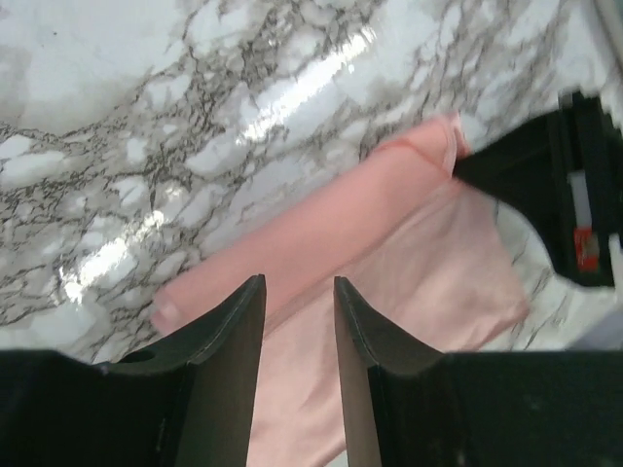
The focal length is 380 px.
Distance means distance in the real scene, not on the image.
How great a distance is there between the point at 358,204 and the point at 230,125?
0.324 feet

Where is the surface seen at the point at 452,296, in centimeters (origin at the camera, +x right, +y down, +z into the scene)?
(11.0, 4.6, 30.2)

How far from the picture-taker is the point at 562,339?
1.135 feet

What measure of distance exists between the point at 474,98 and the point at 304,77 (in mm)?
139

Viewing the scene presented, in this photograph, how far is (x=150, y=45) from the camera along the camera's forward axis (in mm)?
224

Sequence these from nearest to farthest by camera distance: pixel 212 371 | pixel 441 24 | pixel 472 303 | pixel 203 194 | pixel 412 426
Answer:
1. pixel 412 426
2. pixel 212 371
3. pixel 203 194
4. pixel 441 24
5. pixel 472 303

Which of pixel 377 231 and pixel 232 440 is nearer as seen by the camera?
pixel 232 440

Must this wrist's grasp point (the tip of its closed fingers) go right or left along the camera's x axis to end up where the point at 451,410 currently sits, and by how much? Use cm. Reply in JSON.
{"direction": "right", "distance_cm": 1.7}

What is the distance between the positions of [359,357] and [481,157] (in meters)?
0.231

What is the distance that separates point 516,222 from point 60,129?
0.334 m

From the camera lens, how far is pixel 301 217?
0.255 m

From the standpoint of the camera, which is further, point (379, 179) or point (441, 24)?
point (441, 24)

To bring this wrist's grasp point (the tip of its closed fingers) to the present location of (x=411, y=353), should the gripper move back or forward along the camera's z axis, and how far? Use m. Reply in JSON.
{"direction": "back", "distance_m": 0.074}

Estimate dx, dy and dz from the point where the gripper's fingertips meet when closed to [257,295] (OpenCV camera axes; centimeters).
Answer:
(-1.2, 0.0, -2.5)

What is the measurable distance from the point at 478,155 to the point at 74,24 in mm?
262

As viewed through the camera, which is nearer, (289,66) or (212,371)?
(212,371)

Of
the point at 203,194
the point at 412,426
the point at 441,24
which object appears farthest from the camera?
the point at 441,24

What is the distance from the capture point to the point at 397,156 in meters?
0.261

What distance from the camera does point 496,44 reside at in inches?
11.79

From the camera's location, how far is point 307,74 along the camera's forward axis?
254 mm

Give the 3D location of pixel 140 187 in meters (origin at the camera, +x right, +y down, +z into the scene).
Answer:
(-0.104, -0.031, 0.228)

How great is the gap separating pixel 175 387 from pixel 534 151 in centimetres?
24.2

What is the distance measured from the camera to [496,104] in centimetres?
30.4

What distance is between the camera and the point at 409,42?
27.6 centimetres

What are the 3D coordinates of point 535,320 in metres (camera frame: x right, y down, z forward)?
(0.196, 0.073, 0.334)

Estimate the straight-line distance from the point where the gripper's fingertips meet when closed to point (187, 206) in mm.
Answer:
121

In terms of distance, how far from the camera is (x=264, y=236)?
0.819 feet
